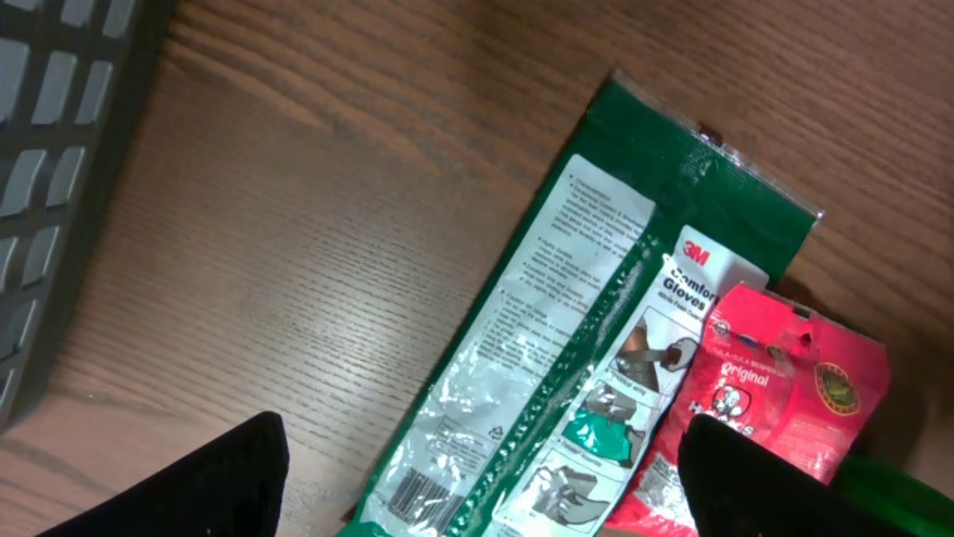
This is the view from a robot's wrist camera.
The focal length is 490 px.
(1) the 3d offset from hand to the barcode at (422, 504) in hand frame
Measure in cm.
Solution: left 3.3 cm, down 17.3 cm, forward 12.0 cm
(2) what's the forward distance to the red snack bag at (786, 378) from the fingertips along the tool axis
Measure in cm.
Solution: 12.9 cm
(3) Please say distance from gripper finger tip until the packet at (658, 223). Measure in cm.
Solution: 19.0 cm
(4) By how much, and which way, is the red snack bag at (786, 378) off to the side of the gripper in cm?
Solution: right 15.9 cm
